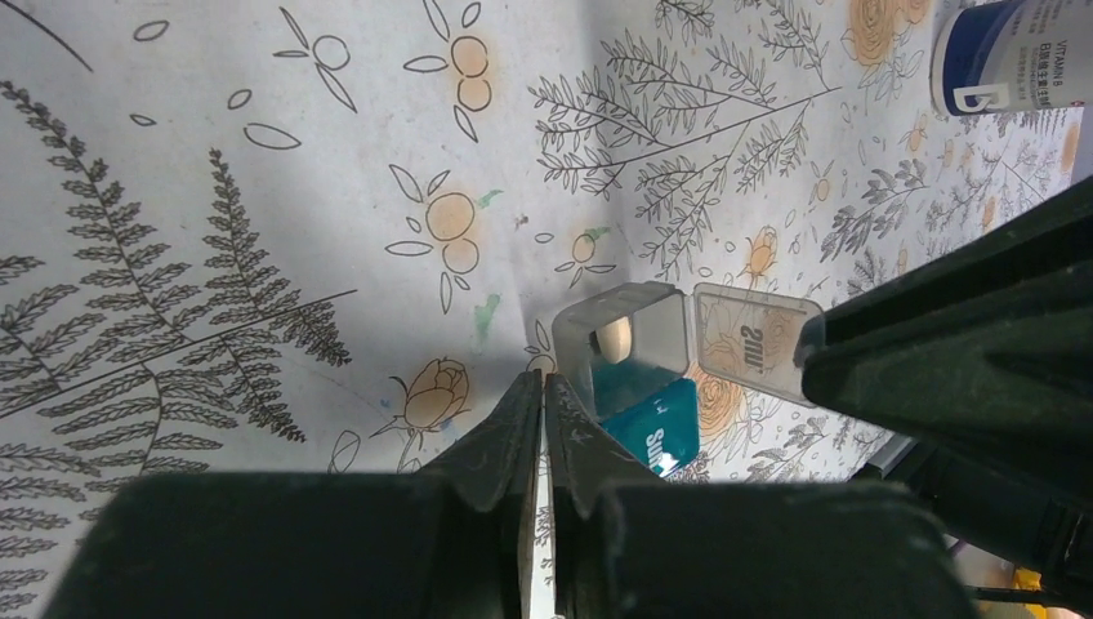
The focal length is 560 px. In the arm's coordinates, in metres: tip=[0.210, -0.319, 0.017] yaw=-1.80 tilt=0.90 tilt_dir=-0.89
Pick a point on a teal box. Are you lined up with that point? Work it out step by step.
Teal box: at (654, 428)
Where the gripper would land if lowered straight down: (525, 378)
Gap right in the image ≈ 0.024 m
Gap up in the image ≈ -0.013 m
Image right, in the arm's axes = (cos(yaw), sin(yaw)) = (cos(-1.80), sin(-1.80)) = (-0.227, -0.974)
Image up, in the arm's axes = (-sin(yaw), cos(yaw)) = (0.974, -0.227)
Move = gap right · image right + gap up · image up = 0.024 · (-0.227, -0.974) + (-0.013) · (0.974, -0.227) = (-0.018, -0.020) m
Target = tip + move = (0.210, -0.319) + (-0.018, -0.020) = (0.192, -0.339) m
Length of the move = √((-0.018)² + (-0.020)²) = 0.027 m
Lined up (within 0.02 m)? 0.027 ≥ 0.02, so no
